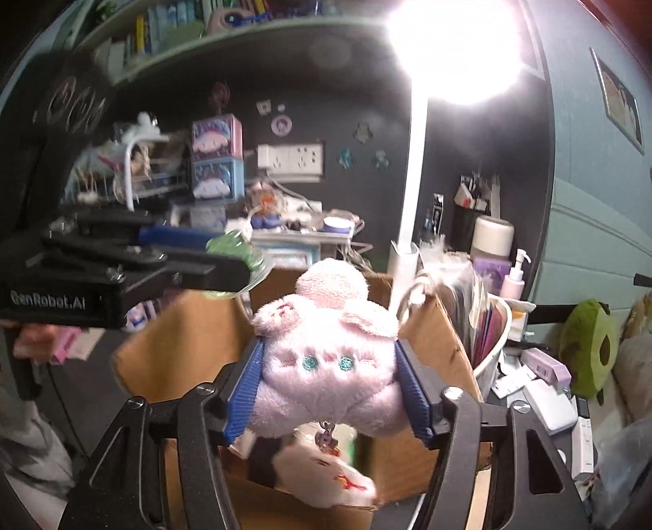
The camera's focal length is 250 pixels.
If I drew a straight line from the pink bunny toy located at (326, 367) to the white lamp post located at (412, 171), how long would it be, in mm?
around 385 millimeters
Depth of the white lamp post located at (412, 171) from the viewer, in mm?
around 380 millimeters
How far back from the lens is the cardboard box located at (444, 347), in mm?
around 142 millimeters
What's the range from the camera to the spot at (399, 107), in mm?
around 465 millimeters
